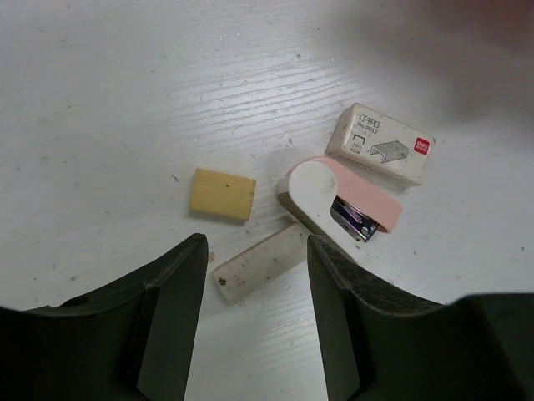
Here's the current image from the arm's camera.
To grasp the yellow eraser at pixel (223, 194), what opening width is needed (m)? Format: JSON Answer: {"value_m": 0.022}
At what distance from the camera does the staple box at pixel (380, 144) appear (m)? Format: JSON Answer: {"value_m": 0.182}
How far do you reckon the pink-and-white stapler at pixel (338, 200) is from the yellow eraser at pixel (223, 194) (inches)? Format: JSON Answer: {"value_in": 2.5}
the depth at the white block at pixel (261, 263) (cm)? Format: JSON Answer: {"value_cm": 18.0}
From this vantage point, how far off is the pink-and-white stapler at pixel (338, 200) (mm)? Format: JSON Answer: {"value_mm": 184}
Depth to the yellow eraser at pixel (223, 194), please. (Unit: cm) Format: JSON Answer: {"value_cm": 17.2}
